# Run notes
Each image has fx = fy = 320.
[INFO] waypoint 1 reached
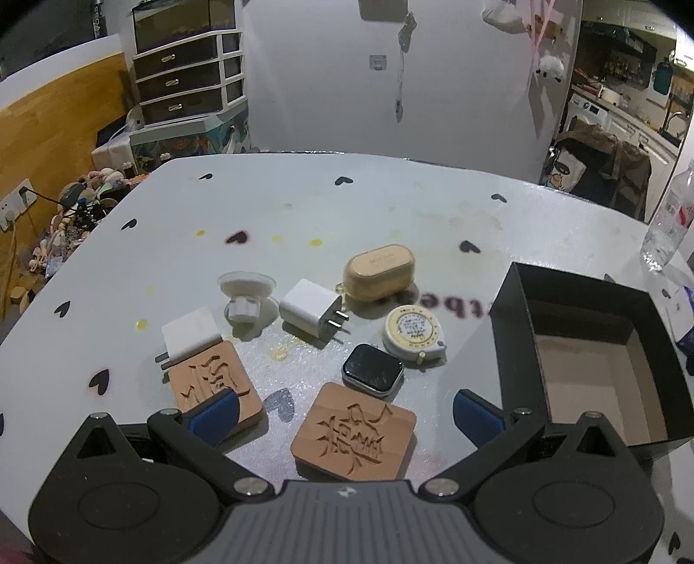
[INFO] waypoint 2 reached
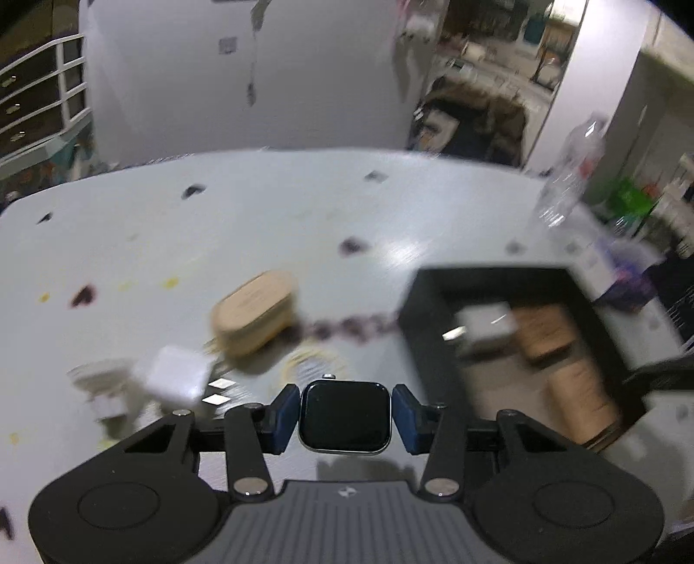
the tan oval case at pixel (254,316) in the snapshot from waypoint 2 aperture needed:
47 mm
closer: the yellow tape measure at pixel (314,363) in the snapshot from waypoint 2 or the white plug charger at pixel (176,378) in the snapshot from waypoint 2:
the white plug charger
